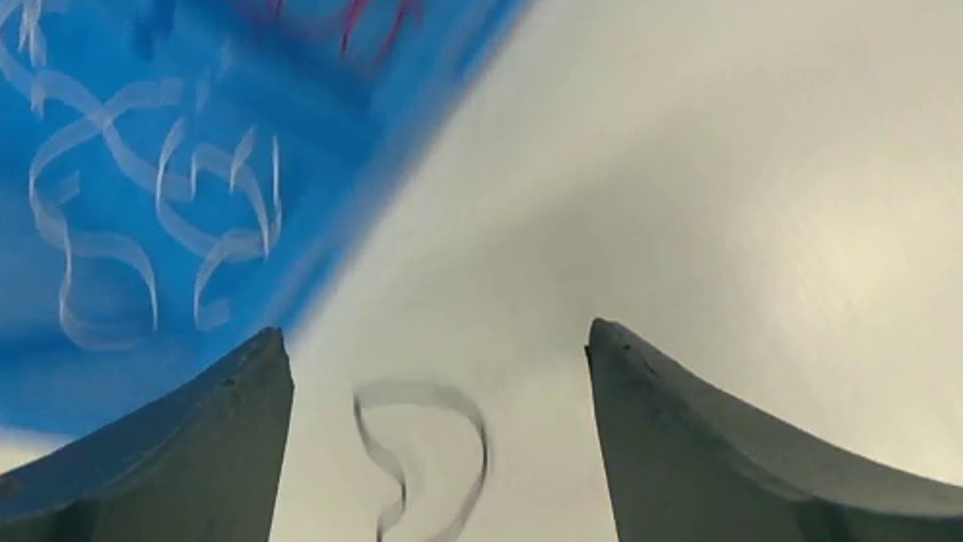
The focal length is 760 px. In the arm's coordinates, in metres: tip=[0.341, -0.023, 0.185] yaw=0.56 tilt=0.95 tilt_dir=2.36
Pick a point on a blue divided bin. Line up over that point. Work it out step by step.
Blue divided bin: at (98, 169)
Where the gripper would land: (575, 301)
Offset right in the image ≈ -0.240 m
Offset up in the image ≈ 0.065 m
Image right, in the arm's axes = (cos(yaw), sin(yaw)) = (cos(0.56), sin(0.56)) = (0.847, 0.531)
Image up, in the arm's axes = (-sin(yaw), cos(yaw)) = (-0.531, 0.847)
Move = offset right × image right + offset up × image up = -0.240 × (0.847, 0.531) + 0.065 × (-0.531, 0.847) = (-0.238, -0.072) m
New position = tip + move = (0.341, -0.023) + (-0.238, -0.072) = (0.103, -0.095) m
Distance to move = √((-0.238)² + (-0.072)²) = 0.249 m
Already lined up (within 0.02 m)? 0.249 ≥ 0.02, so no
